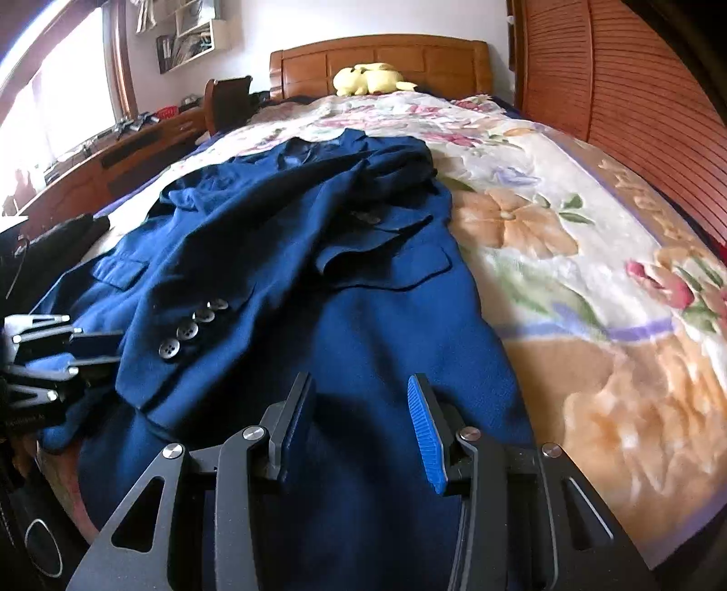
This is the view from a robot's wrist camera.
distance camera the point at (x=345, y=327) 150 mm, roughly.
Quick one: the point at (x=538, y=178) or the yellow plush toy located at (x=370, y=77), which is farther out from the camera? the yellow plush toy located at (x=370, y=77)
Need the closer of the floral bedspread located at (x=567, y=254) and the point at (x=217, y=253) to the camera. That would be the point at (x=217, y=253).
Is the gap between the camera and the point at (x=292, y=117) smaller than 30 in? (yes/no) no
